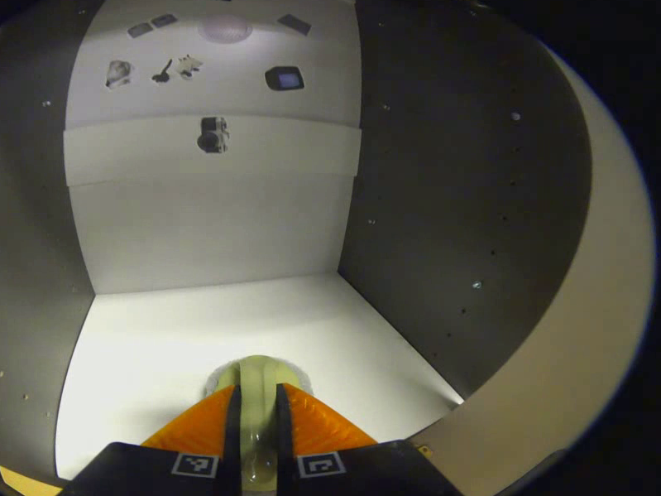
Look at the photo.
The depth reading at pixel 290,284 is 35.7 centimetres.
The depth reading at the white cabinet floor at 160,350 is 19.5 centimetres.
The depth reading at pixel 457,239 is 22.2 centimetres.
